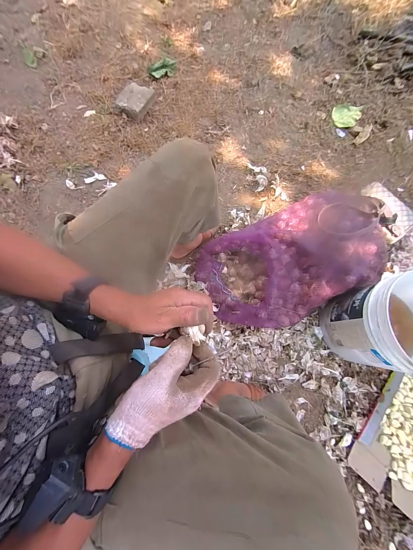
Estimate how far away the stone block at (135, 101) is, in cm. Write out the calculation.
Edge pixels: (145, 87), (128, 116)
Actual size ≈ 15.8 cm
Apparent size = sqrt((145 - 128)^2 + (116 - 87)^2) = 34 px
Focal length ≈ 210 px
Depth = focal length * actual size / apparent size = 210 * 15.8 / 34 = 97.6 cm
